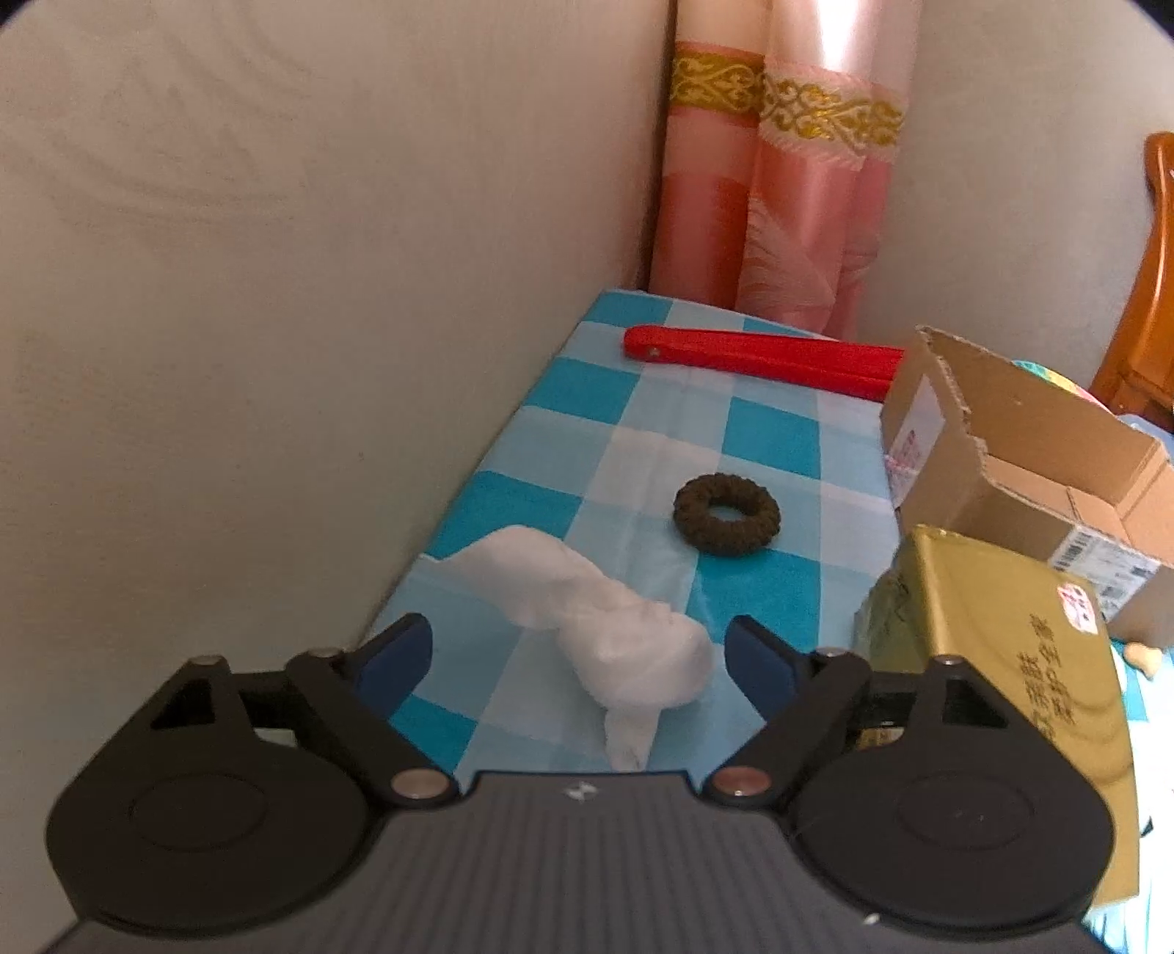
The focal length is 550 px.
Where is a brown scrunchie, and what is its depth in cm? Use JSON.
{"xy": [723, 538], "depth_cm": 21.9}
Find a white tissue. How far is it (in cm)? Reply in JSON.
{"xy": [642, 657], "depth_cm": 15.1}
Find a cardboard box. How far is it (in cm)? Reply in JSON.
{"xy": [1025, 621], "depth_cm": 12.8}
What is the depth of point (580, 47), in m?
0.220
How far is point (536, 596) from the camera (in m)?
0.165
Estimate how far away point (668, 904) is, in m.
0.042
